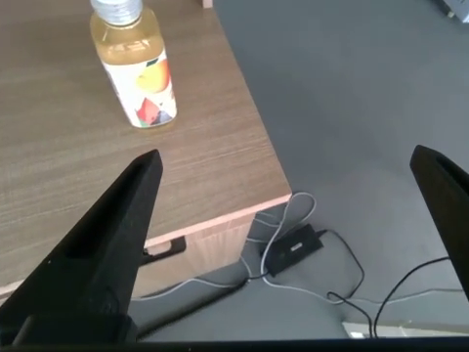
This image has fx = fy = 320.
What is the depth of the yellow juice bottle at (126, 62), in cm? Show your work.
Actual size ≈ 5.9 cm
Opposite edges: (104, 69), (165, 50)
Size in pixels = √((165 − 104)² + (69 − 50)²) = 64 px
Distance = focal length × actual size ÷ size in pixels = 320 × 5.9 ÷ 64 = 29.5 cm
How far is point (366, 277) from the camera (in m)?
1.117
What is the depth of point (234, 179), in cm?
39.2
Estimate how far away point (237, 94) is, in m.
0.447
